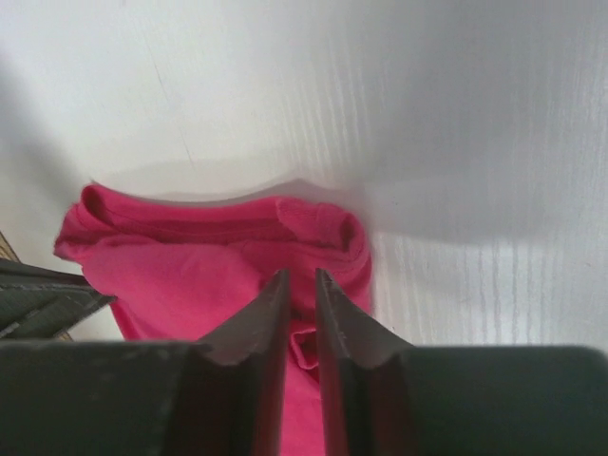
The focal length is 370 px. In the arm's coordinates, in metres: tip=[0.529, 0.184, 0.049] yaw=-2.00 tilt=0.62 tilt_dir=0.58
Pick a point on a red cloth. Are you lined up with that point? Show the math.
Red cloth: at (182, 266)
Where the gripper would land if it went straight down: (318, 259)
Error right in the image: about -0.072 m
Error up in the image: about -0.023 m
Image right, in the arm's axes = (cos(yaw), sin(yaw)) = (cos(-2.00), sin(-2.00)) = (-0.416, -0.909)
Image up, in the arm's axes = (-sin(yaw), cos(yaw)) = (0.909, -0.416)
Move = error right * image right + error up * image up = -0.072 * (-0.416, -0.909) + (-0.023) * (0.909, -0.416) = (0.009, 0.075) m
Target = tip + move = (0.529, 0.184) + (0.009, 0.075) = (0.538, 0.259) m
Length of the move = sqrt(0.009^2 + 0.075^2) = 0.076 m
Lined up (within 0.02 m)? 0.076 >= 0.02, so no
